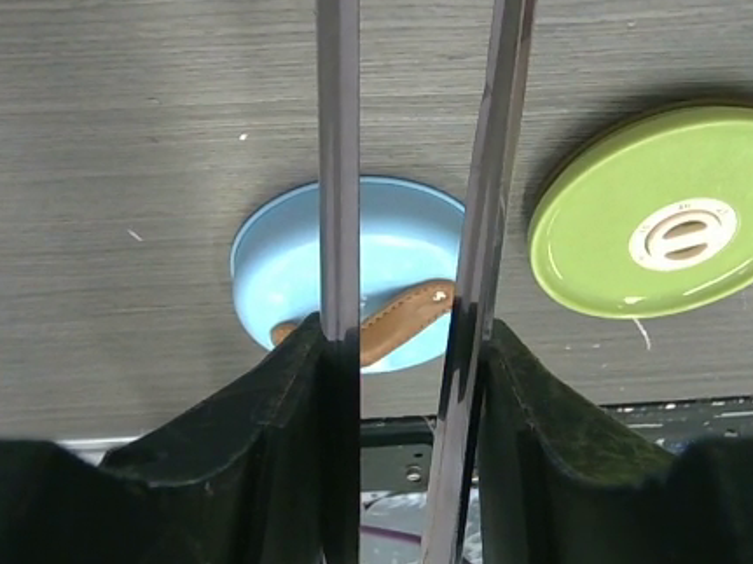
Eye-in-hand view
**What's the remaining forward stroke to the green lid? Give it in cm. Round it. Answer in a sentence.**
Along where the gripper points, the separation between its tips and the green lid is 10 cm.

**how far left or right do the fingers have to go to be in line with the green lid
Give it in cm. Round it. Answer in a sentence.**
With respect to the gripper tips, the lateral displacement of the green lid is 11 cm to the right.

